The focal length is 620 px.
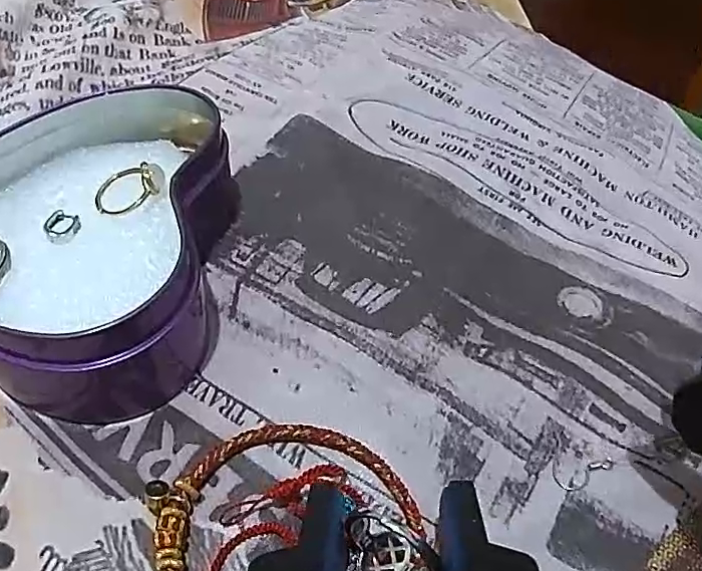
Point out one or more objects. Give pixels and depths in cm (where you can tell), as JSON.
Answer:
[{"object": "thin hoop", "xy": [581, 473]}, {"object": "silver charm", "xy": [383, 554], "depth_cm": 12.2}, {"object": "purple heart-shaped tin", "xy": [114, 372], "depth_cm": 13.3}]

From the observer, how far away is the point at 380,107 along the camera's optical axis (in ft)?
0.751

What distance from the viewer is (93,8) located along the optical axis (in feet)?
0.883

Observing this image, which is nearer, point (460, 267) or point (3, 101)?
point (460, 267)

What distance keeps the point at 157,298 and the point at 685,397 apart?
4.51 inches

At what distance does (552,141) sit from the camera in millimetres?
226

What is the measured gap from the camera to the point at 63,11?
0.860 ft

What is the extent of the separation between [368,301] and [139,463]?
0.074 m

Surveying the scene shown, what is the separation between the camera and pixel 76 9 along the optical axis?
0.875ft

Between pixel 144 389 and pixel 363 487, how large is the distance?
5.7 centimetres

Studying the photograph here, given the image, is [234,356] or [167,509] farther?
[234,356]

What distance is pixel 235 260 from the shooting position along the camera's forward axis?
180 millimetres

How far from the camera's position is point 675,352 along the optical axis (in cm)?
15.8

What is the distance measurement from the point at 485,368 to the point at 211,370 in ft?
0.232

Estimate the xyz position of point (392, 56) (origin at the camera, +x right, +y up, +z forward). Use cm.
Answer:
(1.7, 9.9, 25.3)

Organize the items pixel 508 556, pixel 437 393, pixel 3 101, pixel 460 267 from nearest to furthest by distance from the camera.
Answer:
pixel 508 556 → pixel 437 393 → pixel 460 267 → pixel 3 101

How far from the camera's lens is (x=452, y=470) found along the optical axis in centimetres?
13.7

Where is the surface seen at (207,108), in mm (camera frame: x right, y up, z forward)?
(-44, 54, 178)
